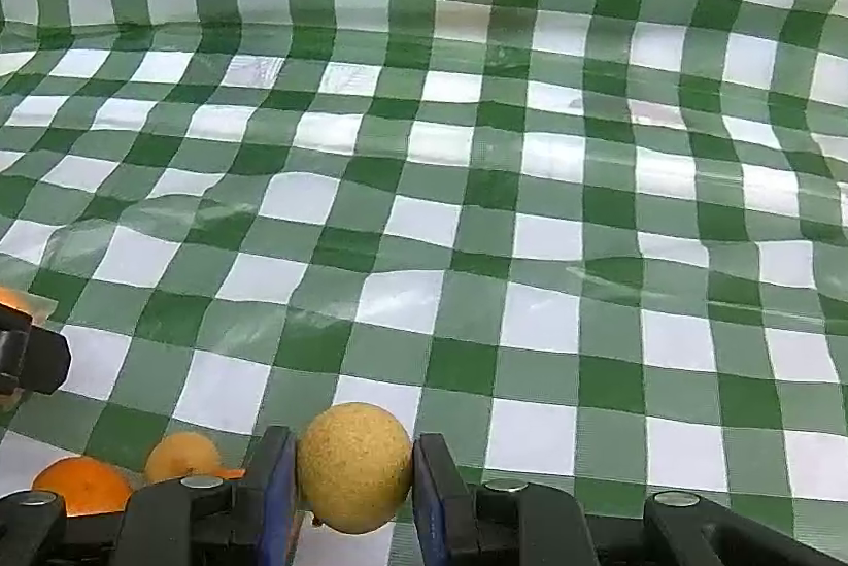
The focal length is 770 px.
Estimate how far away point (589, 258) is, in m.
0.346
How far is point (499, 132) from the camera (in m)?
0.404
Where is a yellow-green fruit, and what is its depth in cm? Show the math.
Pixel: (353, 463)
Edges: (354, 403), (354, 533)
Size in the image = 533 - 403 = 130 px
Real size ≈ 2.4 cm
Distance = focal length * real size / size in the image = 770 * 2.4 / 130 = 14.2 cm
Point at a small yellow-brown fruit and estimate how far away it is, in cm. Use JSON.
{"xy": [182, 454], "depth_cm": 25.8}
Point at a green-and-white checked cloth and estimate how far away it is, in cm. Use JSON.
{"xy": [629, 35], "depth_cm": 42.9}
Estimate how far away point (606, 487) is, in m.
0.260
